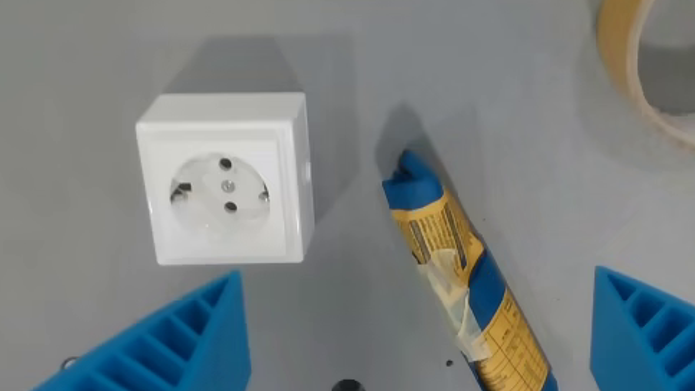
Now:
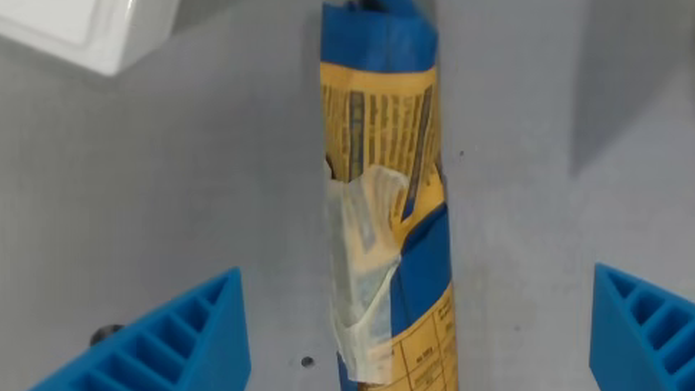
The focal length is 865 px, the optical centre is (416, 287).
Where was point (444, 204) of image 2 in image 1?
[485, 250]
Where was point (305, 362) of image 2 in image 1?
[448, 364]
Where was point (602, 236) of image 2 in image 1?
[581, 231]
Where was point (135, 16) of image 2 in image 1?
[302, 231]
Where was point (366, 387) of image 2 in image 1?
[479, 362]
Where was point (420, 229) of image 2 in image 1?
[475, 269]
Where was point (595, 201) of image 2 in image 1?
[568, 215]
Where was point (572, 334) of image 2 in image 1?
[591, 290]
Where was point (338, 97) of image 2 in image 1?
[405, 225]
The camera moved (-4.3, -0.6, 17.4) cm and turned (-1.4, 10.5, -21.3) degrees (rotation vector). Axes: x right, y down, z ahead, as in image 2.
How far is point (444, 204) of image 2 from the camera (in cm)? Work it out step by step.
Match in image 1: (485, 250)
Lens distortion: small
With the camera's turn undone = (485, 250) rotated by (1.4, -10.5, 21.3) degrees = (342, 228)
Shift in x = 342 − 444 = -102 px
Pixels from centre = 342 − 416 = -74 px
Depth = (focal length × move right − pixels from centre × move ahead) / shift = (865 × (-4.3) − (-74) × 17.4) / (-102) = (-3719.5 − (-1287.6)) / (-102) = -2431.9 / (-102) = 23.8 cm
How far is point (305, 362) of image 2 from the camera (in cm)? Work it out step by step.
Match in image 1: (448, 364)
Lens distortion: small
With the camera's turn undone = (448, 364) rotated by (1.4, -10.5, 21.3) degrees = (266, 321)
Shift in y = 321 − 362 = -41 px
Pixels from centre = 321 − 287 = 34 px
Depth = (focal length × move down − pixels from centre × move ahead) / shift = (865 × (-0.6) − 34 × 17.4) / (-41) = (-519 − 591.6) / (-41) = -1110.6 / (-41) = 27.1 cm
